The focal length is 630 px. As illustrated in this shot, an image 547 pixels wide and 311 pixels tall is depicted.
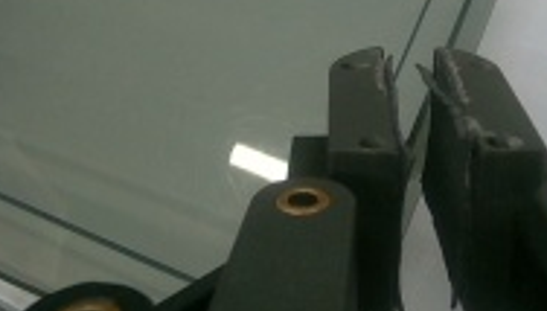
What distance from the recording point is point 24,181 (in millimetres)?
189

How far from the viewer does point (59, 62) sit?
0.207 metres

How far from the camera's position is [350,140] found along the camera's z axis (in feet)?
0.270

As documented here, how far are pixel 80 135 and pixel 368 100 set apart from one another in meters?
0.118

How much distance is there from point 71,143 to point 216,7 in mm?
57

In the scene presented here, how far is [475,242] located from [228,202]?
0.082 meters

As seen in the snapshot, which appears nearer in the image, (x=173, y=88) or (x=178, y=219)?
(x=178, y=219)

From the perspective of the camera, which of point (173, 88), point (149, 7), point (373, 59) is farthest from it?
point (149, 7)

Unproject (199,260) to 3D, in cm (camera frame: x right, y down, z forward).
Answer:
(-1.6, 2.4, 14.9)

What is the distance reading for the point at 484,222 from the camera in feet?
0.260

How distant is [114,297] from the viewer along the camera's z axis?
0.068m

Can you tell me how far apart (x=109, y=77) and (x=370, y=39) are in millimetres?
82

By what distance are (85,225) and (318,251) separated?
0.118m

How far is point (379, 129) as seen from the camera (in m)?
0.085

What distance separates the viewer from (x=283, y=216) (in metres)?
0.074

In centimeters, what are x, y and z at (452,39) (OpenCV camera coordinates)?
(4.1, -2.7, 13.9)

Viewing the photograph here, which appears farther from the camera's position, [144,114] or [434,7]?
[144,114]

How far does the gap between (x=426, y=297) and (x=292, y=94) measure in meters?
0.061

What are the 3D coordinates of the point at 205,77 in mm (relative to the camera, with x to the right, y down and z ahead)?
(-18, -22, 177)

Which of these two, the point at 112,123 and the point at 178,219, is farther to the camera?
the point at 112,123

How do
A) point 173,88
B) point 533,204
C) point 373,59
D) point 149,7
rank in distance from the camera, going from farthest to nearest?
point 149,7 > point 173,88 > point 373,59 > point 533,204

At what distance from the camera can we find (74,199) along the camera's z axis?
7.04 inches

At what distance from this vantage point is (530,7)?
5.51 inches
